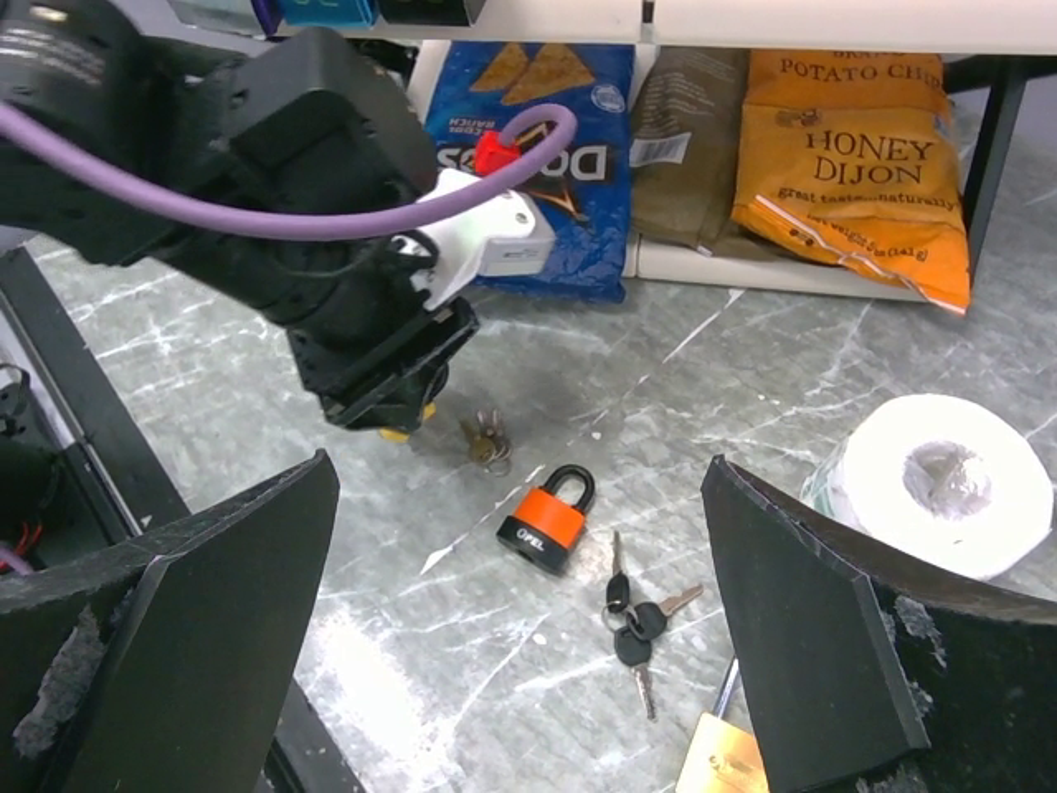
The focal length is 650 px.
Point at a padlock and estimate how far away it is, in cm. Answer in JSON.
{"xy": [540, 532], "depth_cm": 41.4}
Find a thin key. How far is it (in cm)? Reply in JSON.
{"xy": [633, 651], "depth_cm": 39.6}
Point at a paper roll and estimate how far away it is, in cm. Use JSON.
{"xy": [933, 478], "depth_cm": 33.9}
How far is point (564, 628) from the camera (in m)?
0.410
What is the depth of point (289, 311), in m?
0.301
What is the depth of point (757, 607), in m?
0.113
